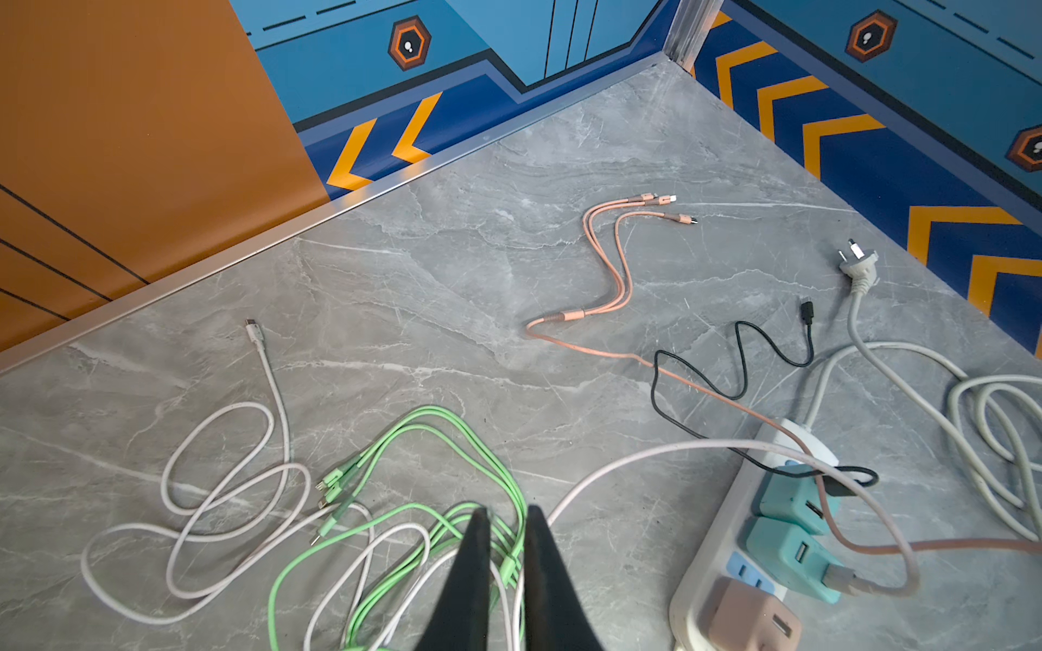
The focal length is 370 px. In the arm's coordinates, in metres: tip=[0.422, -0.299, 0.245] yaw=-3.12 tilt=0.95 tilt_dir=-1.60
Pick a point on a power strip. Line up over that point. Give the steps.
Power strip: at (722, 559)
Going straight down, the gripper lands at: (492, 521)
Error right in the image ≈ 0.171 m
Error up in the image ≈ -0.024 m
Image right, in the arm's axes = (cos(yaw), sin(yaw)) = (cos(-3.12), sin(-3.12)) = (-1.000, -0.022)
Image up, in the arm's axes = (-sin(yaw), cos(yaw)) = (0.022, -1.000)
Move = error right * image right + error up * image up = 0.171 * (-1.000, -0.022) + (-0.024) * (0.022, -1.000) = (-0.172, 0.020) m
Target = tip + move = (0.422, -0.299) + (-0.172, 0.020) = (0.250, -0.279) m
Length of the move = sqrt((-0.172)^2 + 0.020^2) = 0.173 m
Lined up before moving (within 0.02 m)? 0.173 >= 0.02, so no
